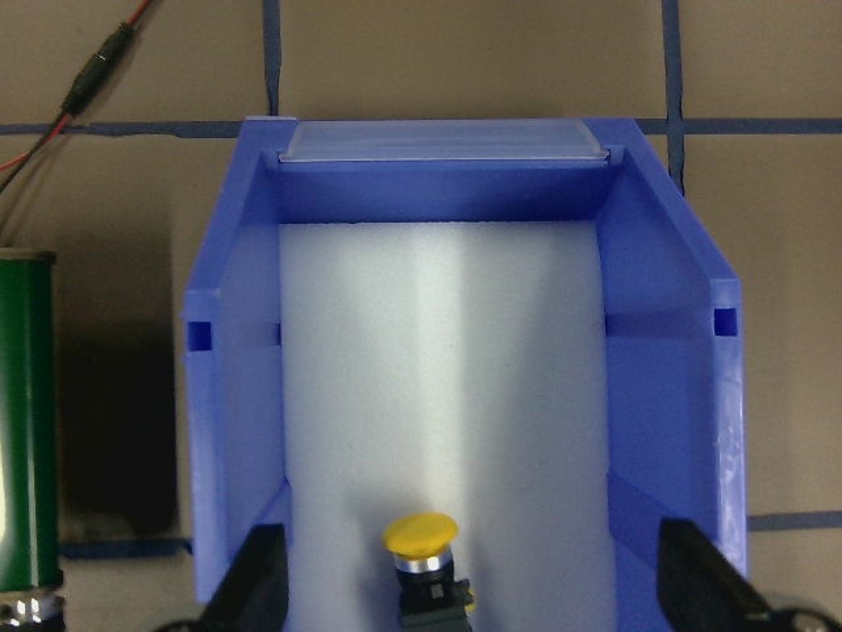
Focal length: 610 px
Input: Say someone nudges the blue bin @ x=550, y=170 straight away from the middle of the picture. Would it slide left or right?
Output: Right.
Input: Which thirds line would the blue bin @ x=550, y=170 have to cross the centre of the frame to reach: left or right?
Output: Left.
